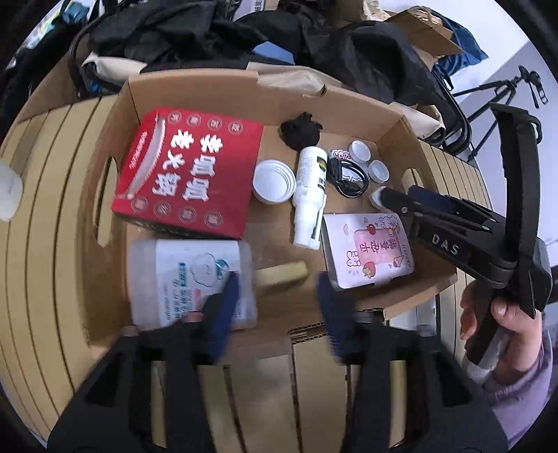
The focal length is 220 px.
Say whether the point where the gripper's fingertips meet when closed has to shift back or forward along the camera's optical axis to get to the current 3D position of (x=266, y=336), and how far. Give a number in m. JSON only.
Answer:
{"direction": "back", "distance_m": 0.019}

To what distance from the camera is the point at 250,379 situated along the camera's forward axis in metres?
0.147

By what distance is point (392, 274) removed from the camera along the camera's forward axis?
0.614ft

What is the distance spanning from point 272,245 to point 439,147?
1.501 feet

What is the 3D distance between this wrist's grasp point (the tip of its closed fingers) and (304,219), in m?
0.066

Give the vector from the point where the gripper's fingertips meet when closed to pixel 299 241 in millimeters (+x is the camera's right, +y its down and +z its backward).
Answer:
(19, -19, -46)

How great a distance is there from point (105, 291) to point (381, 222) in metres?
0.254

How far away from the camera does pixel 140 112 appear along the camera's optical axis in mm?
148

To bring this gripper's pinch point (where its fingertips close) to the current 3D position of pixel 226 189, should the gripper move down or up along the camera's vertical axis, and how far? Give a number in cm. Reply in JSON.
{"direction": "up", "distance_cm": 5.9}

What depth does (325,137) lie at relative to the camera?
0.238m

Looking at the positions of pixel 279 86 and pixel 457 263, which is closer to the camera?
pixel 457 263

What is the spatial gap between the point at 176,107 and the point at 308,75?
196mm

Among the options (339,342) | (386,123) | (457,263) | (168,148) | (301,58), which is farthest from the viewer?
(301,58)

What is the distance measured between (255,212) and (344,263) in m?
0.090

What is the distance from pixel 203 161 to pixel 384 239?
0.608ft

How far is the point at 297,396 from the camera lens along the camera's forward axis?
5.97 inches

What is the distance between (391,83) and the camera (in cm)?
25.5

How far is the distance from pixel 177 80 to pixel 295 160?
14.1 cm

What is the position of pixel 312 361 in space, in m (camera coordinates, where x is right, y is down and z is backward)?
(0.033, 0.128, -0.166)

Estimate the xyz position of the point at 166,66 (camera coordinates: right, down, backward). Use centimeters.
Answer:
(-15.9, -22.4, -21.6)

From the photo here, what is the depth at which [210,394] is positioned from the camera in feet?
0.436

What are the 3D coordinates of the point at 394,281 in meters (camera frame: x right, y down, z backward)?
(0.122, 0.061, -0.194)

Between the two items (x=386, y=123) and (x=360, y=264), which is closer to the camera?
(x=360, y=264)

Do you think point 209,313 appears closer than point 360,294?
Yes

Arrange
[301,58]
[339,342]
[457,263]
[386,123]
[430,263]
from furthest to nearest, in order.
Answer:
[301,58] → [386,123] → [430,263] → [457,263] → [339,342]

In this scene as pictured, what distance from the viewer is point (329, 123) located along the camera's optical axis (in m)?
0.225

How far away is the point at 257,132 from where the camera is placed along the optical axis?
0.567 feet
